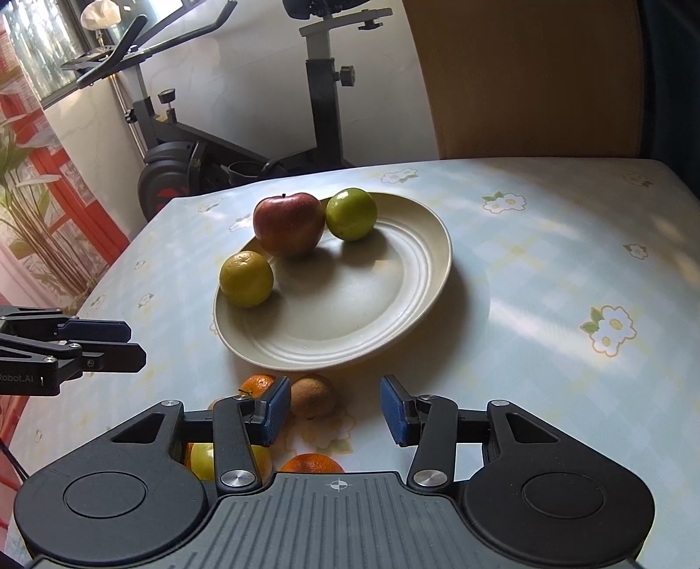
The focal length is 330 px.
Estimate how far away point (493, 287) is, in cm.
21.9
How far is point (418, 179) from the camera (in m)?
0.346
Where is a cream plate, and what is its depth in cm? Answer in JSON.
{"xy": [372, 307], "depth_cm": 24.0}
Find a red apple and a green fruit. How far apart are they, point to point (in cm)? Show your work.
Red apple: pixel (288, 223), depth ≈ 26.7 cm
Green fruit: pixel (351, 213), depth ≈ 26.7 cm
Gap across the image ≈ 5.4 cm
Depth gap = 26.7 - 26.7 = 0.0 cm
Distance = sqrt(gap across the image^2 + depth gap^2) = sqrt(5.4^2 + 0.0^2) = 5.4 cm
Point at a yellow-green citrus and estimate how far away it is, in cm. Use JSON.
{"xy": [246, 278], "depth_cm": 25.1}
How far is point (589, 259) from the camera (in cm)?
20.1
